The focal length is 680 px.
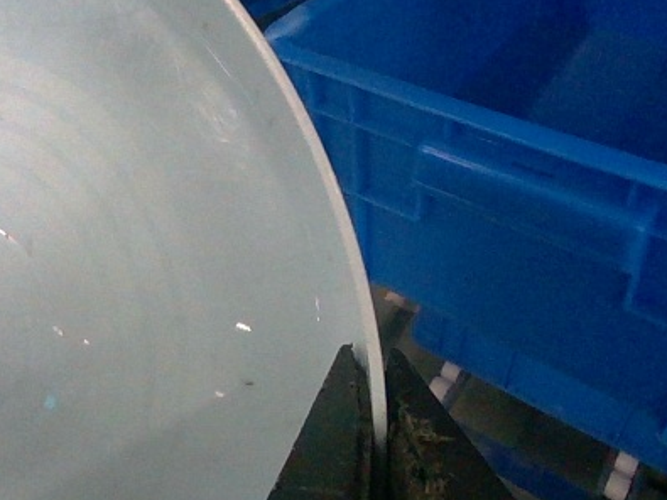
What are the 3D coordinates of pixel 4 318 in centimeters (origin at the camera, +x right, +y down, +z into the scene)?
(-6.1, 1.3, 12.3)

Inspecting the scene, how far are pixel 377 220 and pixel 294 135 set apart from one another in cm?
31.2

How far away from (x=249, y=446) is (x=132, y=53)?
0.07 meters

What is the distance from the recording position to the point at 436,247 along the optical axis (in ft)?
1.27

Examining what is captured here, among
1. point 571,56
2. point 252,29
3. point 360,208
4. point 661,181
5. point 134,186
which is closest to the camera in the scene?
point 252,29

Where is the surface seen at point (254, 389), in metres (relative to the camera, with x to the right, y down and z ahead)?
(-0.013, 0.022, 0.108)

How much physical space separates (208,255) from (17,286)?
1.54 inches

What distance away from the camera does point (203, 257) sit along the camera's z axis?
0.11m

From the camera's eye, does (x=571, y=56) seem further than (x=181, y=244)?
Yes

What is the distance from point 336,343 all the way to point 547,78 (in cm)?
60.6

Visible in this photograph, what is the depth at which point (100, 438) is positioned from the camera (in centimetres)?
12.0

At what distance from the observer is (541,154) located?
30.3 centimetres

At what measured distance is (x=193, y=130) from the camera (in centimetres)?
10.5

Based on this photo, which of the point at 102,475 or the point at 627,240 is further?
the point at 627,240

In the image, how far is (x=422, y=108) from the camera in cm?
31.7

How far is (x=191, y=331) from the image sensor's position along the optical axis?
0.11 m

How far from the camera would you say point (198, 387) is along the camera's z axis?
11.3 cm

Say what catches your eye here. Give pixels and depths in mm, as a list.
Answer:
- blue tray (498, 203): 325 mm
